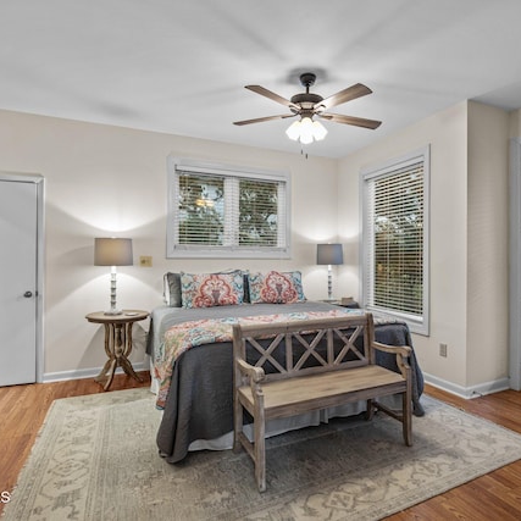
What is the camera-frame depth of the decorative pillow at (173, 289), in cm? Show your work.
Opposite edges: (171, 271), (172, 307)
Actual size across the view ~ 37.2 cm
Size in pixels = sqrt((172 - 171)**2 + (307 - 271)**2) = 36 px
Focal length ~ 370 px
Depth = focal length * actual size / size in pixels = 370 * 37.2 / 36 = 382.3 cm
